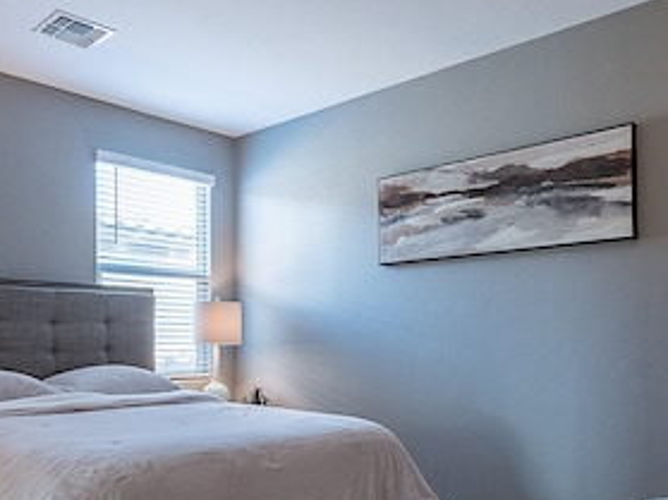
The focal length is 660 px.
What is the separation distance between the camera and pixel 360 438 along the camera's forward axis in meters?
2.46

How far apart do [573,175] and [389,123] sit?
1221 millimetres

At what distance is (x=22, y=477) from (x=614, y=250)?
2604mm

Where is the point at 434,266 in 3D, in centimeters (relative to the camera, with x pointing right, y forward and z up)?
(56, 370, -11)

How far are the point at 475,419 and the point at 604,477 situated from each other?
0.71 m

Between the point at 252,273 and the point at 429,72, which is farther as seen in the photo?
the point at 252,273

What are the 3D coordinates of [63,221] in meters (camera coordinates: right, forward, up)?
(-1.62, 3.96, 0.15)

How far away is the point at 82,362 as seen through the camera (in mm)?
3758

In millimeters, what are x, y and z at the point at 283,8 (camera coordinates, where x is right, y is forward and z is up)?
(-230, 3122, 1063)

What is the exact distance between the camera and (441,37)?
3.43 meters

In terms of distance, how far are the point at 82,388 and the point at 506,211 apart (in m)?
2.38

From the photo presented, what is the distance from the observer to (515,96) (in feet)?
11.4

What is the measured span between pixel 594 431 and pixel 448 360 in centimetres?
86

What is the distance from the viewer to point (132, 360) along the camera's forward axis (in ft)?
13.1

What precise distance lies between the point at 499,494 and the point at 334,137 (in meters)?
2.37

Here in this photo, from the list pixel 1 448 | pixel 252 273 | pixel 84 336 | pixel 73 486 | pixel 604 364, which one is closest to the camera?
pixel 73 486

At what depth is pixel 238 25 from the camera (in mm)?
3273

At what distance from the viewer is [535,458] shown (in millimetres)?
3179

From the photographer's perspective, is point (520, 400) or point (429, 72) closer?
point (520, 400)

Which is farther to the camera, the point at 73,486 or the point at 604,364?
the point at 604,364

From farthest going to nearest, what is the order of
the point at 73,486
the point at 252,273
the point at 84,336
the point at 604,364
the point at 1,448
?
the point at 252,273 → the point at 84,336 → the point at 604,364 → the point at 1,448 → the point at 73,486

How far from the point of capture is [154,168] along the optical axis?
445cm

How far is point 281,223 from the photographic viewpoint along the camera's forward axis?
4.57 m
